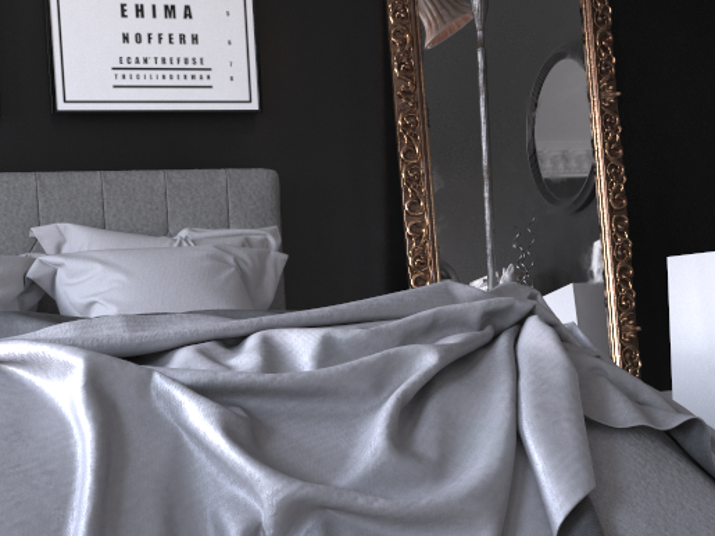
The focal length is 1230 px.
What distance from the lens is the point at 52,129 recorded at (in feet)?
15.1

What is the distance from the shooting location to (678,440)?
226cm

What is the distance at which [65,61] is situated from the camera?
459 centimetres

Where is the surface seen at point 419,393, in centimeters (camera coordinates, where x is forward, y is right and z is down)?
(215, 11, 22)

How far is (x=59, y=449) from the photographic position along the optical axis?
6.34 feet

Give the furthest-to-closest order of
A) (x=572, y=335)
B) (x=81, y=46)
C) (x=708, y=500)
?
(x=81, y=46) → (x=572, y=335) → (x=708, y=500)

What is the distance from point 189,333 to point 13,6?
2716 millimetres

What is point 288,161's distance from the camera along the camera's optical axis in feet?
16.0

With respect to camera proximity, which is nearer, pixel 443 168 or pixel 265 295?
pixel 265 295

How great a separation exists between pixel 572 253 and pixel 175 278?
1.85m

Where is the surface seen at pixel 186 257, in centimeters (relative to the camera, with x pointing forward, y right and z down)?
(408, -56, -3)

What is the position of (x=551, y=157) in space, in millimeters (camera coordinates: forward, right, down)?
(5122, 796, -447)

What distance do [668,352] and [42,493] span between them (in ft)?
13.0

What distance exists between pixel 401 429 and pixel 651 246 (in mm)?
3521

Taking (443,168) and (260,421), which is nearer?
(260,421)

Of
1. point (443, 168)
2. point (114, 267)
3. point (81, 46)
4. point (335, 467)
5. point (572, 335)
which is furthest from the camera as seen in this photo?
point (443, 168)

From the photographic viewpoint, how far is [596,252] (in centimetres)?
512

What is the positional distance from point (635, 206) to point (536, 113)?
2.05 feet

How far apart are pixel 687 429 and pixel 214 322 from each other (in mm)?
930

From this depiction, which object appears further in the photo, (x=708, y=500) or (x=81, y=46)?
(x=81, y=46)

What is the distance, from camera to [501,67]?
511 cm

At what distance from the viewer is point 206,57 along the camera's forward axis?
4.75 m

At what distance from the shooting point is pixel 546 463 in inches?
79.4
